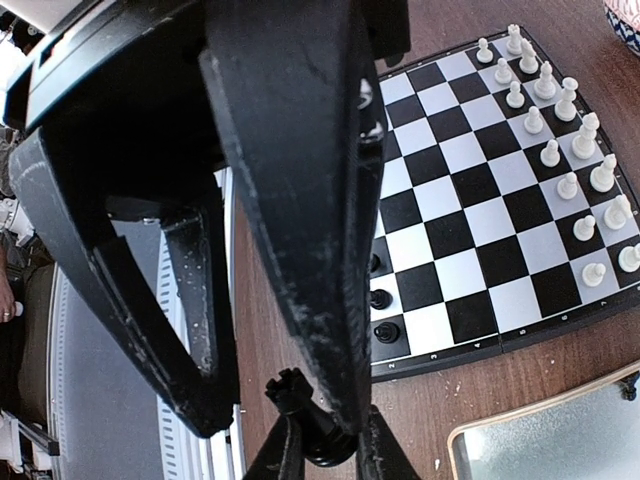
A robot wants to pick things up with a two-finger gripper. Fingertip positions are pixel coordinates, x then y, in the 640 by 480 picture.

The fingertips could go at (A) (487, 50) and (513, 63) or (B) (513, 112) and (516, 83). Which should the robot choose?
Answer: B

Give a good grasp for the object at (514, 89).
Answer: [[501, 88], [530, 105]]

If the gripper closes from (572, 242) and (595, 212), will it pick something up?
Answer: Yes

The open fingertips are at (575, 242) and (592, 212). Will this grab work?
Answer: Yes

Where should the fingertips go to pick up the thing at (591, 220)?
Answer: [[574, 243], [594, 212]]

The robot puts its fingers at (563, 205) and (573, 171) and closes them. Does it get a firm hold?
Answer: Yes

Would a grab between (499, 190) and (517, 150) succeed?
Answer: No

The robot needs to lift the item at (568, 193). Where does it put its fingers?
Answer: [[561, 206], [573, 170]]

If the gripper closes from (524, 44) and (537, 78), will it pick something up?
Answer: No

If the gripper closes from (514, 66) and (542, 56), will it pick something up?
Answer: Yes

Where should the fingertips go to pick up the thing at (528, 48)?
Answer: [[502, 60], [553, 64]]

